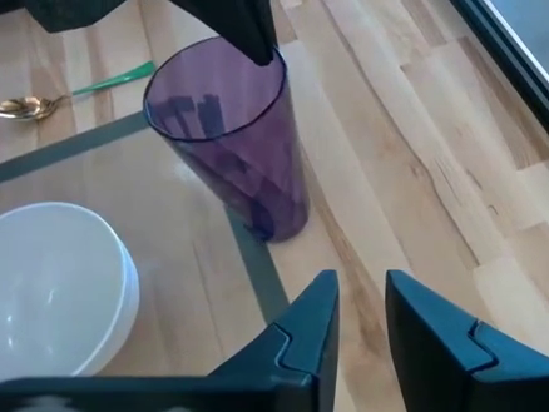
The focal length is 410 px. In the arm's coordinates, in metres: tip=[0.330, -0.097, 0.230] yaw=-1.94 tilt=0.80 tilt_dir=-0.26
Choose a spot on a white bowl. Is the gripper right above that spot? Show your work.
White bowl: pixel (36, 281)
Where the gripper would land: (375, 372)
Error right in the image ≈ -0.279 m
Error up in the image ≈ 0.068 m
Image right, in the arm's axes = (cos(yaw), sin(yaw)) = (cos(-1.94), sin(-1.94)) = (-0.361, -0.933)
Image up, in the arm's axes = (-sin(yaw), cos(yaw)) = (0.933, -0.361)
Move = error right * image right + error up * image up = -0.279 * (-0.361, -0.933) + 0.068 * (0.933, -0.361) = (0.164, 0.236) m
New position = tip + move = (0.330, -0.097) + (0.164, 0.236) = (0.494, 0.139) m
Length of the move = sqrt(0.164^2 + 0.236^2) = 0.287 m
Lined up (within 0.02 m)? 0.287 >= 0.02, so no
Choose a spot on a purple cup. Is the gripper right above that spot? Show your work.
Purple cup: pixel (217, 98)
Where the gripper would land: (375, 372)
Error right in the image ≈ -0.098 m
Error up in the image ≈ 0.161 m
Image right, in the arm's axes = (cos(yaw), sin(yaw)) = (cos(-1.94), sin(-1.94)) = (-0.361, -0.933)
Image up, in the arm's axes = (-sin(yaw), cos(yaw)) = (0.933, -0.361)
Move = error right * image right + error up * image up = -0.098 * (-0.361, -0.933) + 0.161 * (0.933, -0.361) = (0.186, 0.033) m
New position = tip + move = (0.330, -0.097) + (0.186, 0.033) = (0.516, -0.064) m
Length of the move = sqrt(0.186^2 + 0.033^2) = 0.189 m
Lined up (within 0.02 m)? 0.189 >= 0.02, so no
